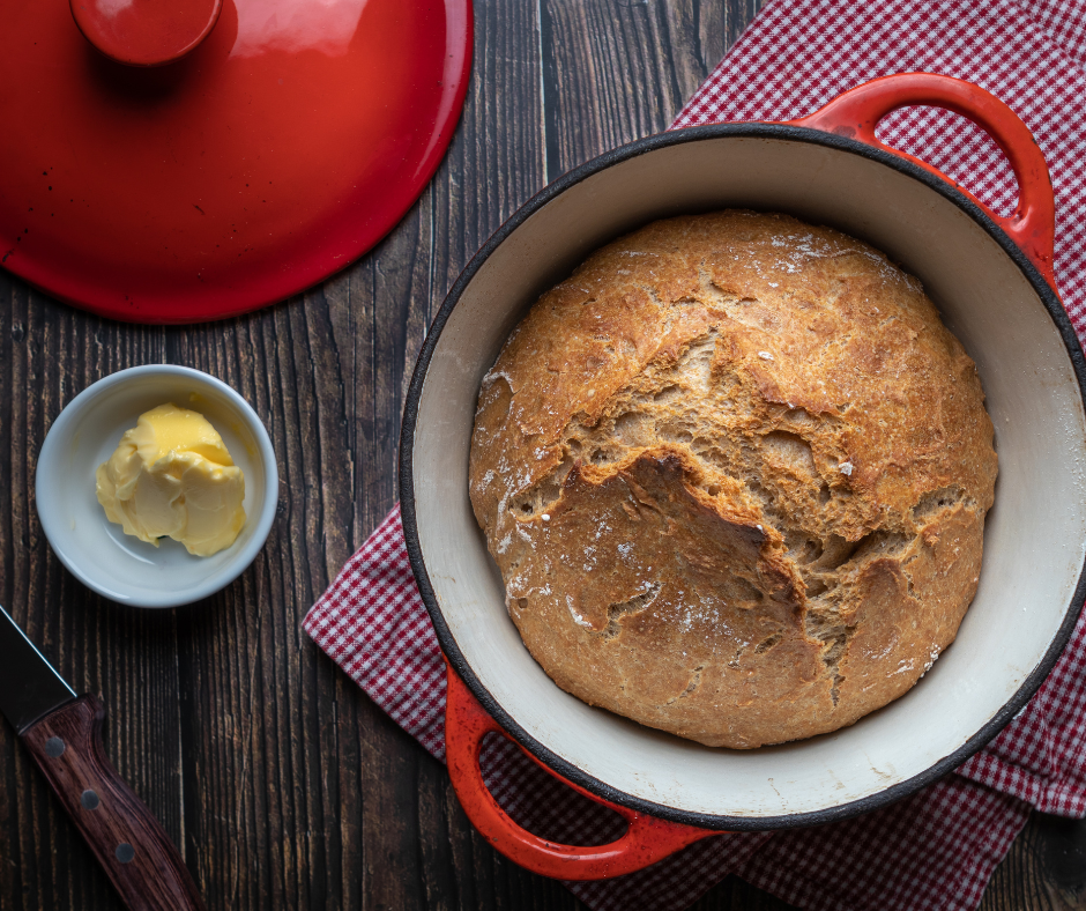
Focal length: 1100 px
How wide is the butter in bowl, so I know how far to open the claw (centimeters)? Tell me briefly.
10 centimeters
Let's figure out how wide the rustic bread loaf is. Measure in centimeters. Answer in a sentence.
I'd put it at 18 centimeters.
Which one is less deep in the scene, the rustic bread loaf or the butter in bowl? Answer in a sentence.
That's the rustic bread loaf.
